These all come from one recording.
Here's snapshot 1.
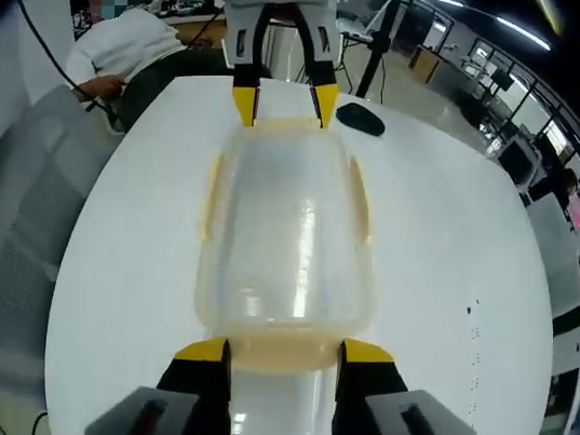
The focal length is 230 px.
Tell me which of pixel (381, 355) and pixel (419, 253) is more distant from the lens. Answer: I'd go with pixel (419, 253).
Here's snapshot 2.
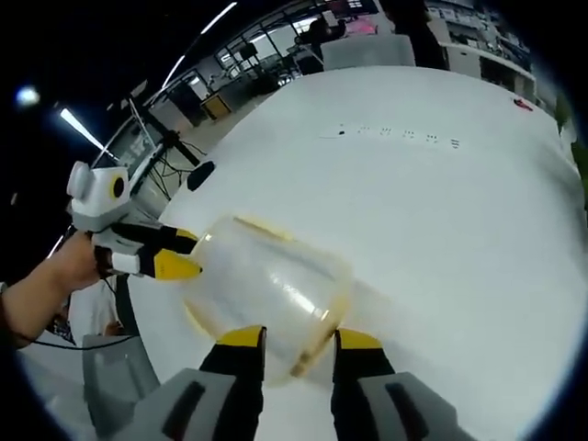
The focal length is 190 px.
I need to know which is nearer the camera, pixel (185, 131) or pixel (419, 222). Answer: Pixel (419, 222) is in front.
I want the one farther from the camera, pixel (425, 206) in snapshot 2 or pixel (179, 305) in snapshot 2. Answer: My answer is pixel (179, 305) in snapshot 2.
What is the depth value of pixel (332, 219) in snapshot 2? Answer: Somewhere near 24.2 cm.
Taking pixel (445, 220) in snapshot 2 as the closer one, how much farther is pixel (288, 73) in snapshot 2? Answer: Approximately 326.1 cm.
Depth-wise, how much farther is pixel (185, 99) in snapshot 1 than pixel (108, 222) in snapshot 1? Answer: 15.7 cm, approximately.
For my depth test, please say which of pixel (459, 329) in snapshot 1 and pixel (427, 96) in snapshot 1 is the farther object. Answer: Pixel (427, 96) in snapshot 1 is further.
